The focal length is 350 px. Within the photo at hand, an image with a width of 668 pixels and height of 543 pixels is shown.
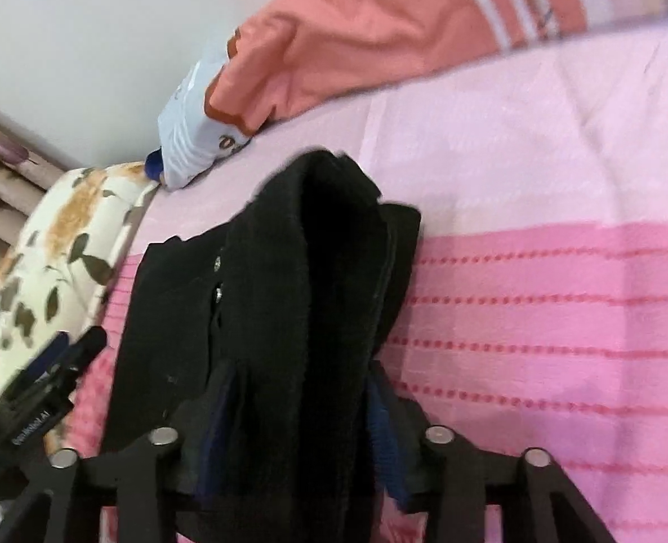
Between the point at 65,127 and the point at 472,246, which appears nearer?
the point at 472,246

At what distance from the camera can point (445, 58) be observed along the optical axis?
0.208 m

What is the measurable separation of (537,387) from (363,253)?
0.085 m

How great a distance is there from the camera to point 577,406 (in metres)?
0.095

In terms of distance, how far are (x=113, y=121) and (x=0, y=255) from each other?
18.76 inches

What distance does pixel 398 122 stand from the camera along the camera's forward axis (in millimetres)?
225

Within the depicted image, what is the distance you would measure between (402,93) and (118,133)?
67.9 cm

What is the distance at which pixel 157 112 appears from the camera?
55.2 centimetres

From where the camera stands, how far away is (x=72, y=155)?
2.345 feet

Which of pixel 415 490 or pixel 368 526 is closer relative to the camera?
pixel 415 490

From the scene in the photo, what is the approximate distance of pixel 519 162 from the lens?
0.504ft

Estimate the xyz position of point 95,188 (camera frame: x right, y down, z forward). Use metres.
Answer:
(-0.393, -0.143, 0.465)

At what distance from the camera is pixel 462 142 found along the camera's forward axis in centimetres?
18.2

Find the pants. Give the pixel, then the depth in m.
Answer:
(299, 326), 0.105 m

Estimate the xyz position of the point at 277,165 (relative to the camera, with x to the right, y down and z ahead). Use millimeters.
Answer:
(-49, -95, 298)

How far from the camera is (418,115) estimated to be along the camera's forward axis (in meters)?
0.216

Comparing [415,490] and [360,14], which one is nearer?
[415,490]

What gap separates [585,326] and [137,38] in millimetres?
625
